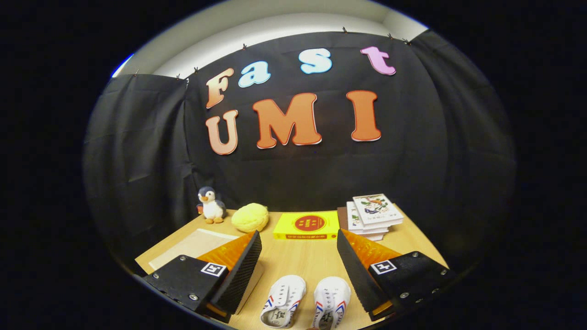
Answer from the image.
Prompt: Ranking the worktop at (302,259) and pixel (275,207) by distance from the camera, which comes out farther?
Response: Pixel (275,207) is deeper.

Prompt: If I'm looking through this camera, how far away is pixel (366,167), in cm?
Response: Roughly 78.2 cm from the viewpoint.

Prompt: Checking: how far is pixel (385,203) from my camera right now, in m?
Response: I'd say 0.589 m.

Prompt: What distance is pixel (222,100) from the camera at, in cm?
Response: Around 86.3 cm.

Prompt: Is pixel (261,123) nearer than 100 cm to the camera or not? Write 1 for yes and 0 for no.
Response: 1

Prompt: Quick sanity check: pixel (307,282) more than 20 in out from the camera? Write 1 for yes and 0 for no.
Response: 0

